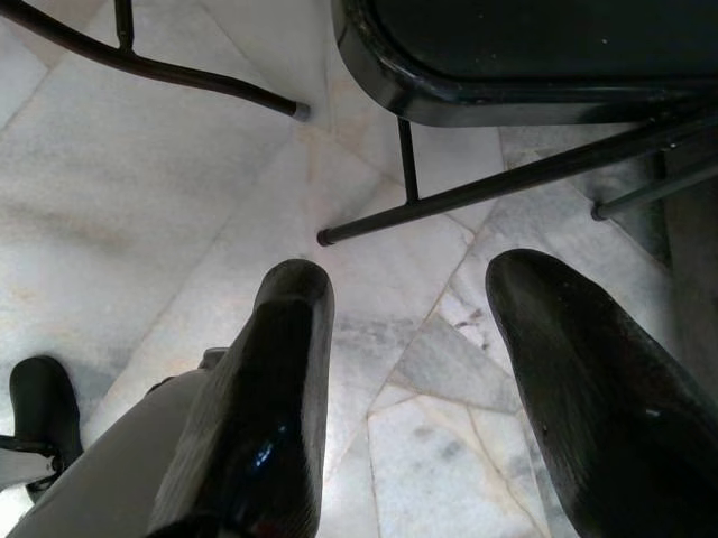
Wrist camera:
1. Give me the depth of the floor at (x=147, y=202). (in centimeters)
63.1
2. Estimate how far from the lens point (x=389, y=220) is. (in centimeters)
53.5
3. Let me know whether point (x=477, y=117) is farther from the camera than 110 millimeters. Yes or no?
yes
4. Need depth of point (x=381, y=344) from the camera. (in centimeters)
66.0
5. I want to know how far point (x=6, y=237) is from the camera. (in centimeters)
60.9
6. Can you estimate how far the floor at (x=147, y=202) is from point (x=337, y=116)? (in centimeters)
29.8
